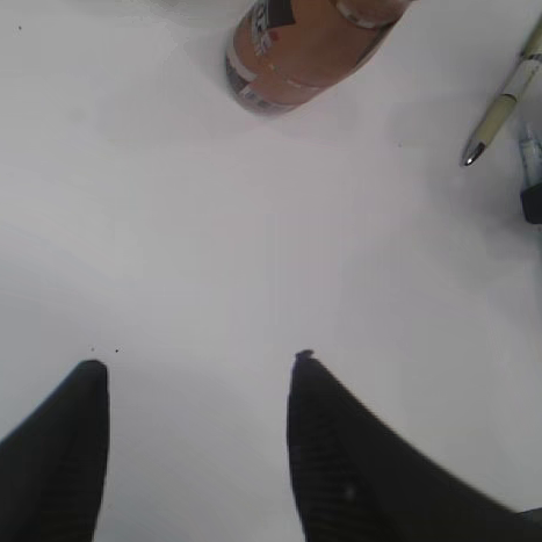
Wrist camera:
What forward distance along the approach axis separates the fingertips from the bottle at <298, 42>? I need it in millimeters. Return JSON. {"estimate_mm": 164}
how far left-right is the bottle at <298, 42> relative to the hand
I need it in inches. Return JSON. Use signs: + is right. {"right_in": 1.7}
